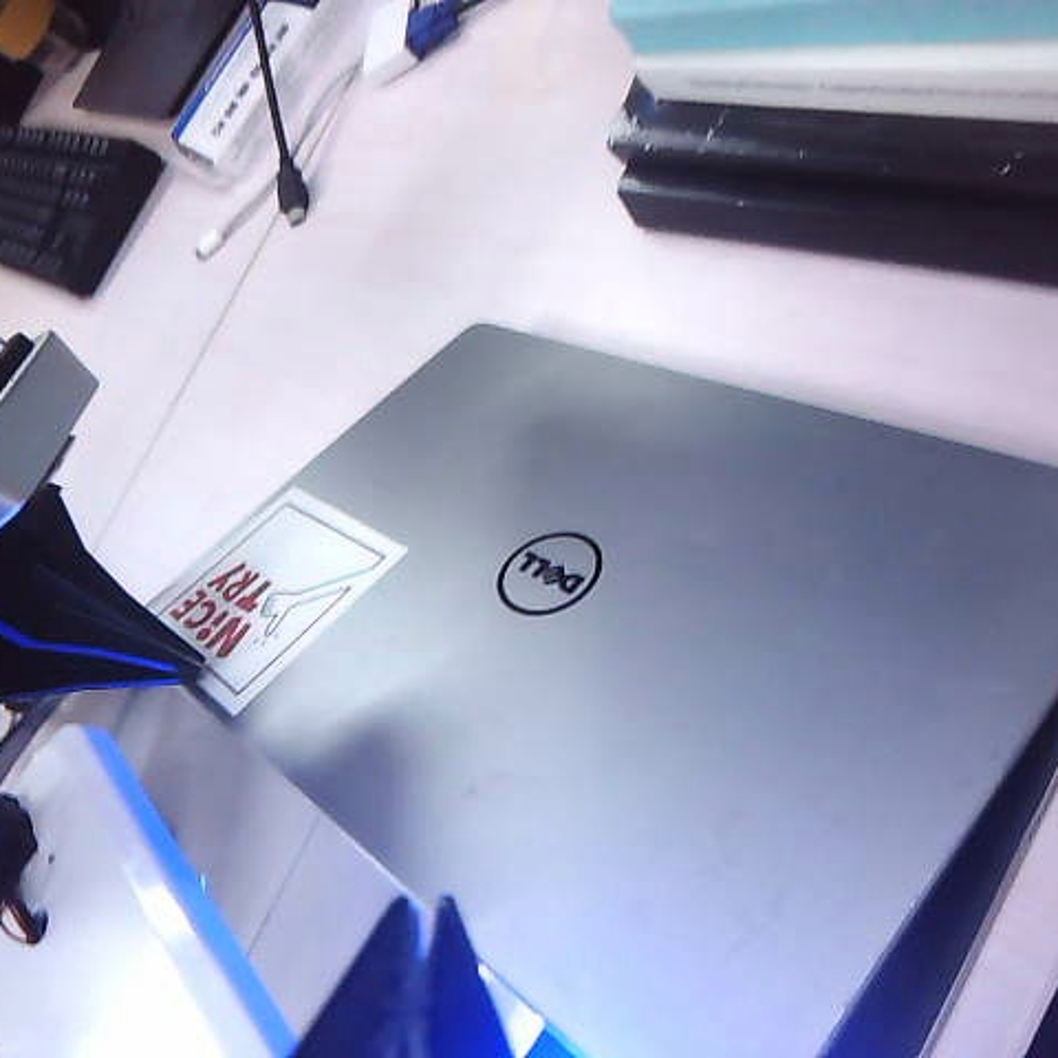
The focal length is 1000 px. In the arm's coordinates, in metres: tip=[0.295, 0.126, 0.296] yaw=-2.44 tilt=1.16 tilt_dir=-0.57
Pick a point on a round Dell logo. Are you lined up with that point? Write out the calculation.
Round Dell logo: pixel (549, 574)
Where the gripper would land if lowered vertically: (1023, 1046)
Gap right in the image ≈ -0.121 m
Gap up in the image ≈ 0.154 m
Image right, in the arm's axes = (cos(yaw), sin(yaw)) = (cos(-2.44), sin(-2.44)) = (-0.764, -0.645)
Image up, in the arm's axes = (-sin(yaw), cos(yaw)) = (0.645, -0.764)
Move = gap right × image right + gap up × image up = -0.121 × (-0.764, -0.645) + 0.154 × (0.645, -0.764) = (0.192, -0.040) m
Goal = tip + move = (0.295, 0.126) + (0.192, -0.040) = (0.487, 0.086) m
Distance to move = √(0.192² + (-0.040)²) = 0.196 m
Lined up (within 0.02 m)? 0.196 ≥ 0.02, so no
